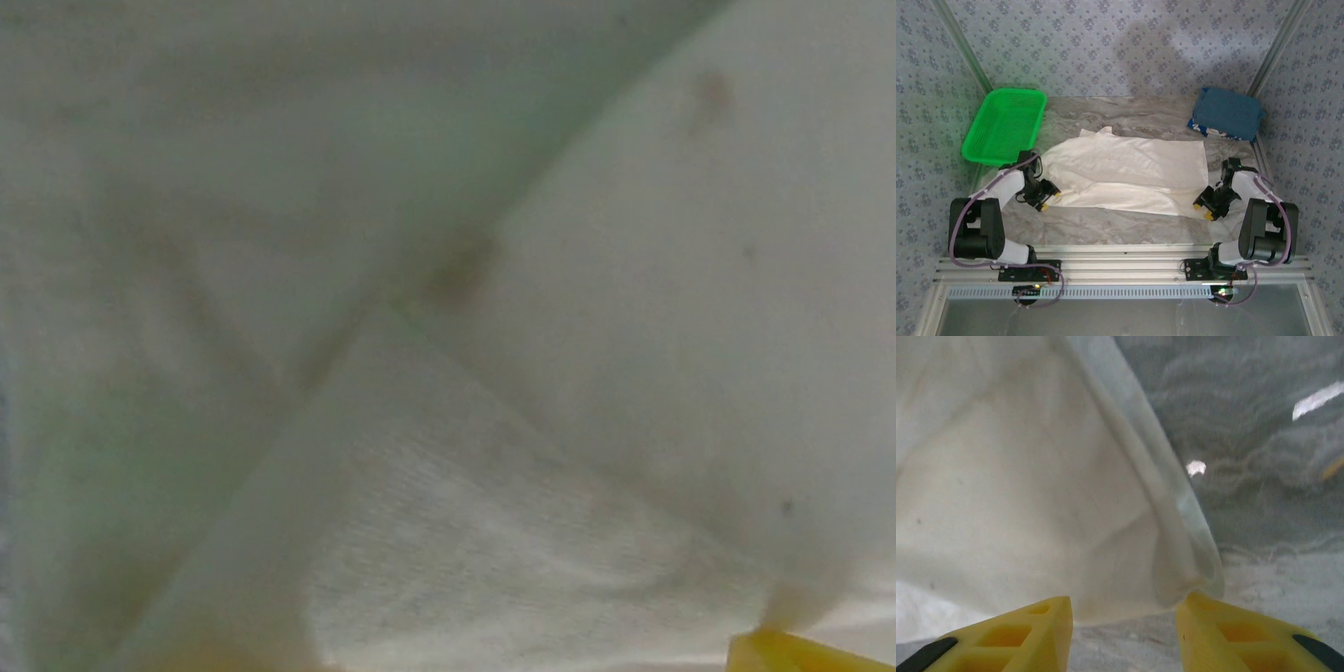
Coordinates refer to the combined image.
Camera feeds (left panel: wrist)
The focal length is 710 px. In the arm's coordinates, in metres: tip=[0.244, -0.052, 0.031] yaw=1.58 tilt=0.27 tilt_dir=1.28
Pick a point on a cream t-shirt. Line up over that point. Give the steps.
Cream t-shirt: pixel (711, 294)
Where the gripper would land: (536, 626)
Error right in the image ≈ 0.026 m
Error up in the image ≈ 0.043 m
Image right, in the arm's axes = (cos(yaw), sin(yaw)) = (cos(1.58), sin(1.58)) = (-0.009, 1.000)
Image up, in the arm's axes = (-sin(yaw), cos(yaw)) = (-1.000, -0.009)
Move = error right × image right + error up × image up = 0.026 × (-0.009, 1.000) + 0.043 × (-1.000, -0.009) = (-0.043, 0.026) m
New position = tip + move = (0.244, -0.052) + (-0.043, 0.026) = (0.201, -0.026) m
Length of the move = √((-0.043)² + 0.026²) = 0.050 m
Lined up before moving (within 0.02 m)? 0.050 ≥ 0.02, so no
